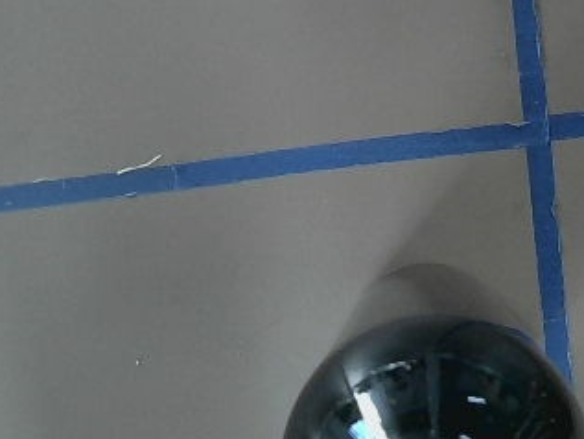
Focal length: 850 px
- distance camera to point x=577, y=187 (centimeters): 32.6
- camera depth of point x=48, y=366 (centimeters): 36.2
- range to point x=2, y=109 (centimeters): 35.8
- point x=467, y=71 distance to camera (centimeters): 33.0
- point x=280, y=43 distance to camera (centimeters): 34.0
- point x=163, y=63 observed depth (centimeters): 34.7
- point-to-point distance point x=163, y=63–point x=280, y=43 (centimeters): 4.7
- point x=362, y=275 depth (from camera) (centimeters): 34.0
